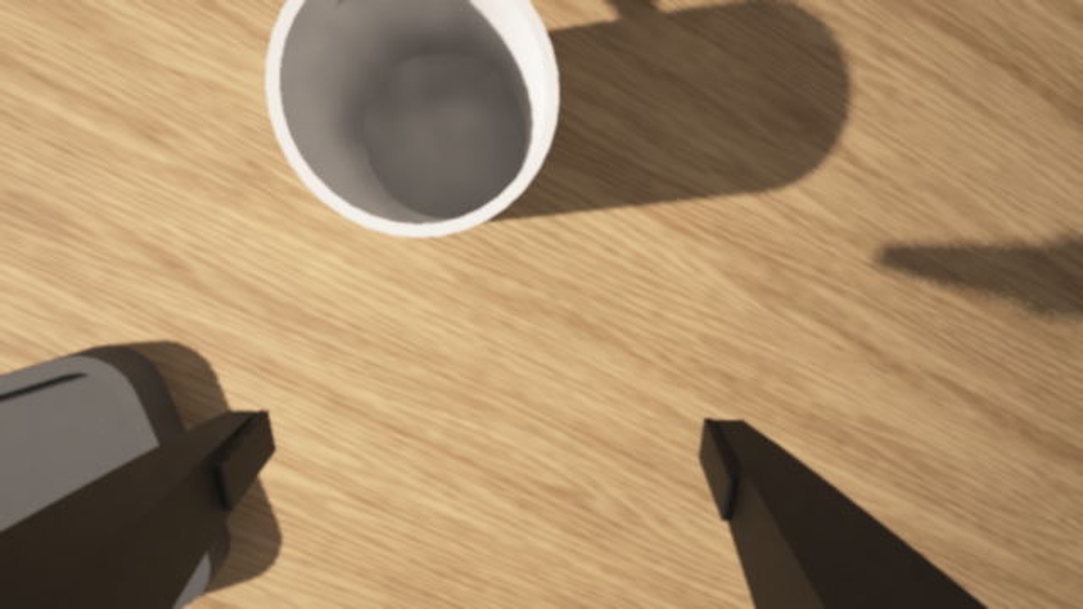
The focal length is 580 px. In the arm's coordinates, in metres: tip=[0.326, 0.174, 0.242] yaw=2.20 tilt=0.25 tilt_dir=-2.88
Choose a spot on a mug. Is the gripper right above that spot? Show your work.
Mug: pixel (413, 107)
Going straight down, the gripper lands at: (491, 298)
Offset right in the image ≈ -0.030 m
Offset up in the image ≈ 0.076 m
Image right, in the arm's axes = (cos(yaw), sin(yaw)) = (cos(2.20), sin(2.20)) = (-0.589, 0.808)
Image up, in the arm's axes = (-sin(yaw), cos(yaw)) = (-0.808, -0.589)
Move = offset right * image right + offset up * image up = -0.030 * (-0.589, 0.808) + 0.076 * (-0.808, -0.589) = (-0.044, -0.069) m
New position = tip + move = (0.326, 0.174) + (-0.044, -0.069) = (0.282, 0.105) m
Length of the move = sqrt((-0.044)^2 + (-0.069)^2) = 0.082 m
Lined up (within 0.02 m)? 0.082 >= 0.02, so no
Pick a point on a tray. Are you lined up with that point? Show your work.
Tray: pixel (85, 433)
Going straight down, the gripper lands at: (491, 298)
Offset right in the image ≈ -0.164 m
Offset up in the image ≈ -0.055 m
Image right, in the arm's axes = (cos(yaw), sin(yaw)) = (cos(2.20), sin(2.20)) = (-0.589, 0.808)
Image up, in the arm's axes = (-sin(yaw), cos(yaw)) = (-0.808, -0.589)
Move = offset right * image right + offset up * image up = -0.164 * (-0.589, 0.808) + (-0.055) * (-0.808, -0.589) = (0.141, -0.100) m
New position = tip + move = (0.326, 0.174) + (0.141, -0.100) = (0.467, 0.074) m
Length of the move = sqrt(0.141^2 + (-0.100)^2) = 0.173 m
Lined up (within 0.02 m)? 0.173 >= 0.02, so no
